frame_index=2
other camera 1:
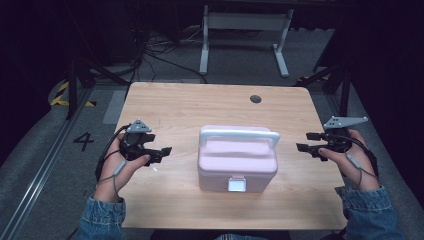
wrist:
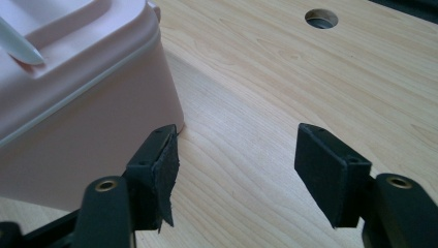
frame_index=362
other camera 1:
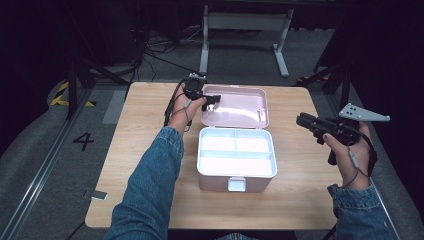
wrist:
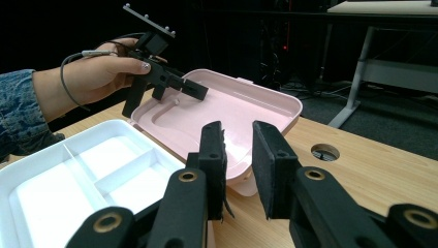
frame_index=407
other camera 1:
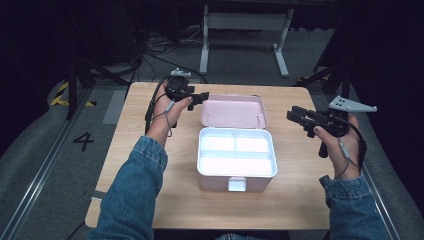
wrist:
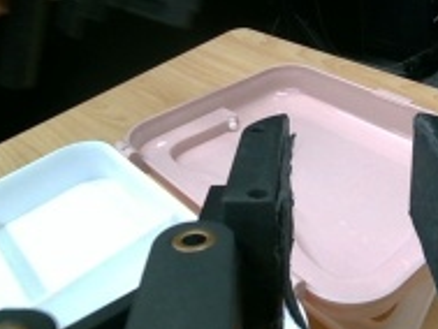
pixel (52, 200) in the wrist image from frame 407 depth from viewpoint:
13 inches.
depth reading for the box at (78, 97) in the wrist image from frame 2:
5 inches.
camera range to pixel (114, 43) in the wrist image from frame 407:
50 inches.
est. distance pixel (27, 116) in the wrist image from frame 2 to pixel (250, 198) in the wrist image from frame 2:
7 inches.
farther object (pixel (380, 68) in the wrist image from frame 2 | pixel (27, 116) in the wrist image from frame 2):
Pixel (380, 68) in the wrist image from frame 2.
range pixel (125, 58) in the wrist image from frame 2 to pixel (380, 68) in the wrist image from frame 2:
12 inches.
